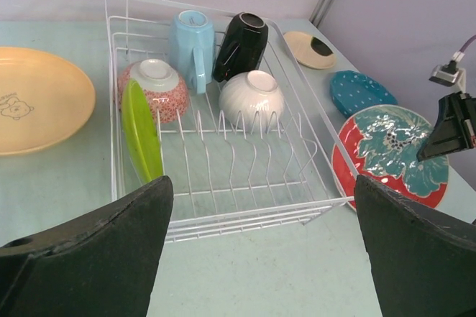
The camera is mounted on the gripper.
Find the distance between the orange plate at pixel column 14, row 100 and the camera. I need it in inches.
16.9 in from the camera.

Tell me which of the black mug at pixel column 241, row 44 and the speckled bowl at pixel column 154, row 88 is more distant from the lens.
The black mug sits farther back.

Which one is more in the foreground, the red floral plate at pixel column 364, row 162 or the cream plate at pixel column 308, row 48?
The nearer one is the red floral plate.

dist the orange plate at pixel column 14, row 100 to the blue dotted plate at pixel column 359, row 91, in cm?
Around 68.6 cm, point to point.

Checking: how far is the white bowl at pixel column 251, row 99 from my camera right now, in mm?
509 mm or so.

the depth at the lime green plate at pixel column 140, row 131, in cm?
Looks like 32.3 cm.

